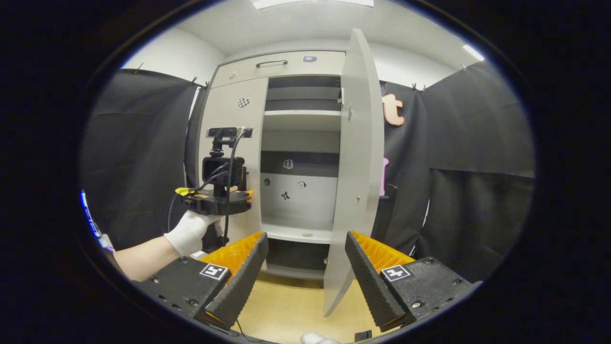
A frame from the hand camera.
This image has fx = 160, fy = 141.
### For the spot at pixel 338,161 and the spot at pixel 203,147, how much farther from the camera is the first (millimeters)?
272 mm.

### Quick one: depth of the spot at pixel 259,91 (millimeters)?
404 mm.

### I want to know how far the spot at pixel 203,147 is from the spot at pixel 338,161. Report lengths in millimeters.
584 mm.

### please estimate depth for the spot at pixel 417,147
Report lengths in millimeters.
809 mm.

### Taking depth into account, what's the distance between the spot at pixel 259,91 and the spot at pixel 417,147 (millimeters)?
982 mm.

### Does the spot at pixel 411,159 sit beyond the 300 mm mark from the camera? Yes or no?
Yes.

### Please compute the straight-line distance between the spot at pixel 411,159 and the spot at pixel 295,201. Report lengths in millimeters.
794 mm.

